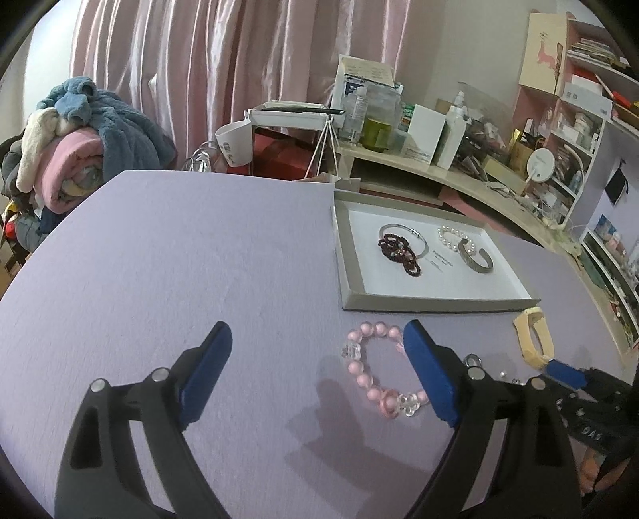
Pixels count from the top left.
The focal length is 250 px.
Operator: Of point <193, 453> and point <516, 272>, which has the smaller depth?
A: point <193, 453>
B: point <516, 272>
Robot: A
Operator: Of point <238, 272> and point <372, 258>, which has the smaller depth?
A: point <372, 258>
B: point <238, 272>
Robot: B
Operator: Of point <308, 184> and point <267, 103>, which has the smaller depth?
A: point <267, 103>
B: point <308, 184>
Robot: B
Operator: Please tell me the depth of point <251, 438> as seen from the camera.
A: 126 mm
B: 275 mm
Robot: A
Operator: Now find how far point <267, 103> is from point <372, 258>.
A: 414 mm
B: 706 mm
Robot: B
